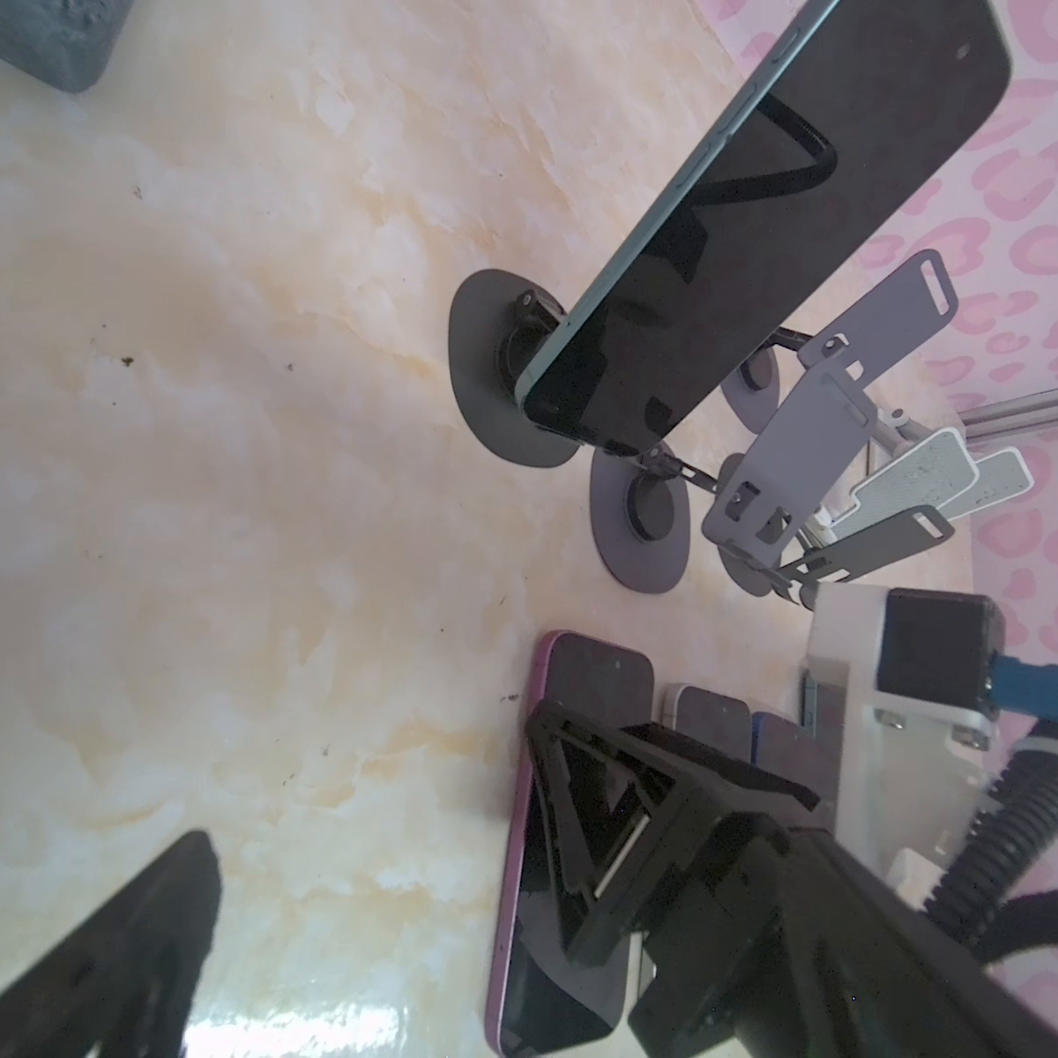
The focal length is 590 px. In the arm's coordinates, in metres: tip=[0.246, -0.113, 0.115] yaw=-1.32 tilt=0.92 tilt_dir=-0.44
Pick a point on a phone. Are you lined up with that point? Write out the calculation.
Phone: at (876, 85)
Where the gripper would land, going straight down: (254, 772)
Offset right in the image ≈ 0.086 m
Offset up in the image ≈ 0.161 m
Image right, in the arm's axes = (cos(yaw), sin(yaw)) = (cos(-1.32), sin(-1.32)) = (0.248, -0.969)
Image up, in the arm's axes = (-sin(yaw), cos(yaw)) = (0.969, 0.248)
Move = offset right × image right + offset up × image up = 0.086 × (0.248, -0.969) + 0.161 × (0.969, 0.248) = (0.177, -0.043) m
Target = tip + move = (0.246, -0.113) + (0.177, -0.043) = (0.423, -0.156) m
Length of the move = √(0.177² + (-0.043)²) = 0.182 m
Lined up (within 0.02 m)? 0.182 ≥ 0.02, so no
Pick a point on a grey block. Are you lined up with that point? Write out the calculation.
Grey block: at (54, 38)
Where the gripper would land, going straight down: (254, 772)
Offset right in the image ≈ -0.070 m
Offset up in the image ≈ 0.170 m
Image right, in the arm's axes = (cos(yaw), sin(yaw)) = (cos(-1.32), sin(-1.32)) = (0.248, -0.969)
Image up, in the arm's axes = (-sin(yaw), cos(yaw)) = (0.969, 0.248)
Move = offset right × image right + offset up × image up = -0.070 × (0.248, -0.969) + 0.170 × (0.969, 0.248) = (0.147, 0.110) m
Target = tip + move = (0.246, -0.113) + (0.147, 0.110) = (0.393, -0.003) m
Length of the move = √(0.147² + 0.110²) = 0.184 m
Lined up (within 0.02 m)? 0.184 ≥ 0.02, so no
